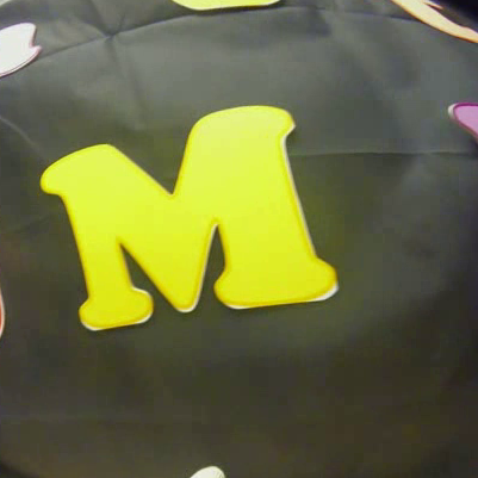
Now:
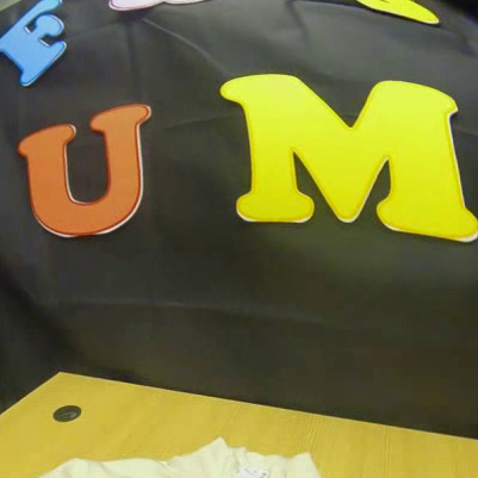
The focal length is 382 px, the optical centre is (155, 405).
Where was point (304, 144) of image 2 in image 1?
[128, 229]
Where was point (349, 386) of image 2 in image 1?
[240, 468]
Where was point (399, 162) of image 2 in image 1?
[231, 224]
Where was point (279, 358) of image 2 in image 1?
[164, 451]
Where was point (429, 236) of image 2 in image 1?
[281, 304]
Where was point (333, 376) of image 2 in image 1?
[220, 461]
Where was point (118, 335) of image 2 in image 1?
[21, 444]
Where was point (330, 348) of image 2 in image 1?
[209, 437]
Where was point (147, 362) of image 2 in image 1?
[52, 466]
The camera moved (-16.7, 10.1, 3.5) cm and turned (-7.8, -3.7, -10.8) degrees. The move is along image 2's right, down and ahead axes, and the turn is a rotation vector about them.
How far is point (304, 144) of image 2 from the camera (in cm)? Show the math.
In image 1: (128, 229)
Lens distortion: too large to triangulate
Depth: about 40.9 cm
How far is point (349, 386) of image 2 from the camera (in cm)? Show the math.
In image 1: (240, 468)
Lens distortion: too large to triangulate
Depth: about 59.8 cm
